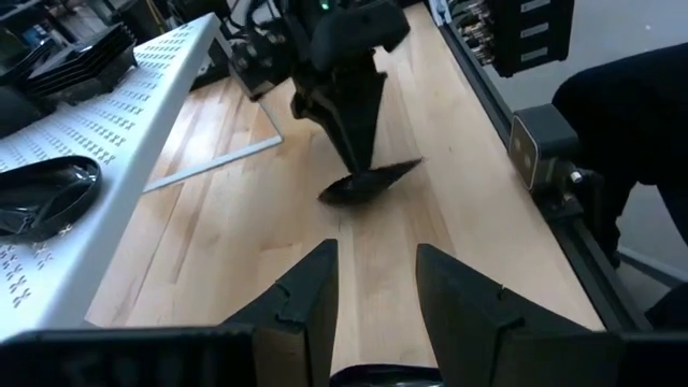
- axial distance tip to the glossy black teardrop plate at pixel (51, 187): 68 mm
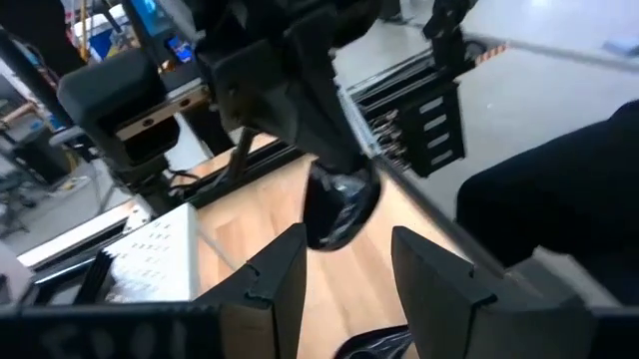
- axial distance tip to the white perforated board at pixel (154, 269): 112 mm
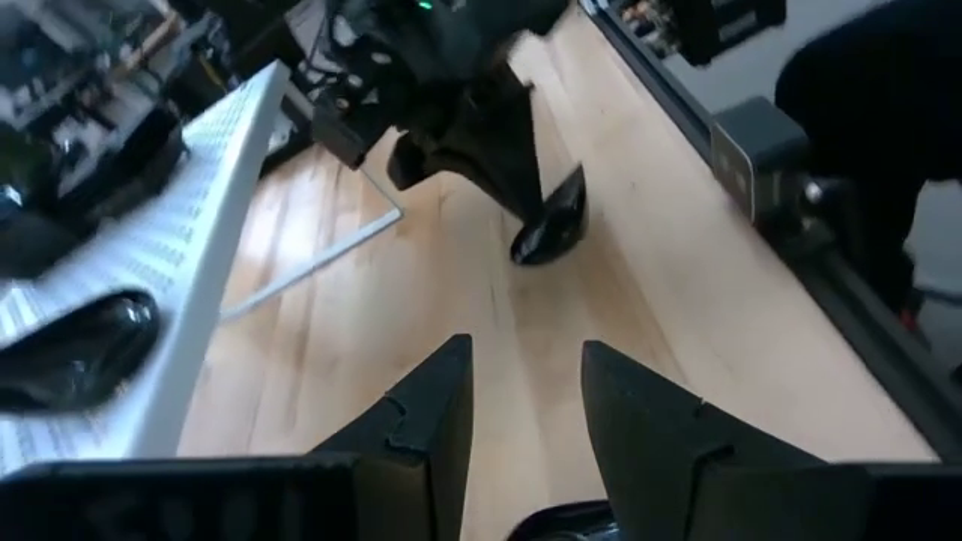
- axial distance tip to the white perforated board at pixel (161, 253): 119 mm
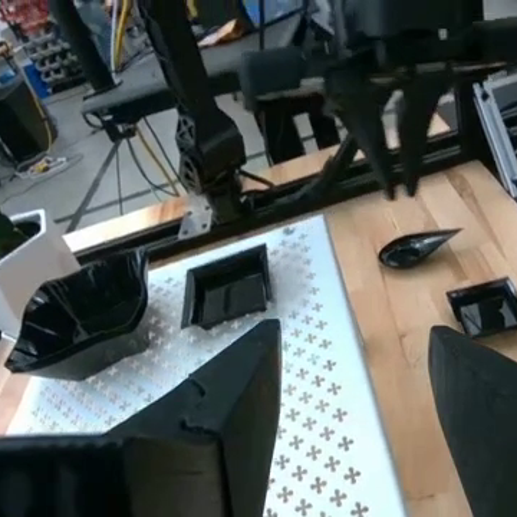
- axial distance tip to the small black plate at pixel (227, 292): 198 mm
